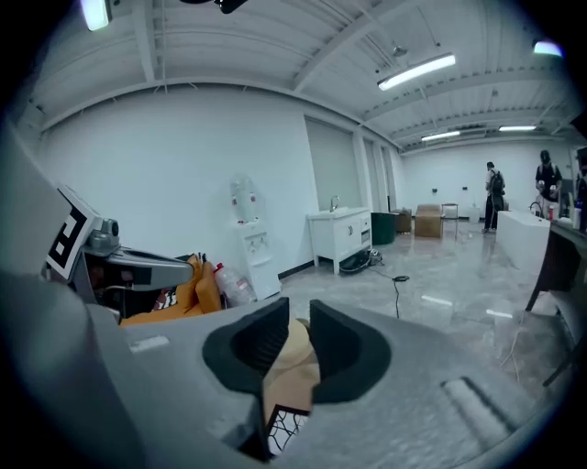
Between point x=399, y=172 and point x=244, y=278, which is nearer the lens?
Point x=244, y=278
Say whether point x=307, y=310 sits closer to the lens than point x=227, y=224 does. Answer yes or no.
Yes
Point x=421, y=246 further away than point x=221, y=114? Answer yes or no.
Yes
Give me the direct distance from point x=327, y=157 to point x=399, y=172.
Approx. 3.48 m
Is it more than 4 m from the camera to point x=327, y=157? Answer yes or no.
No
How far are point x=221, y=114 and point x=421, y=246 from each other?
Approx. 3.80 m
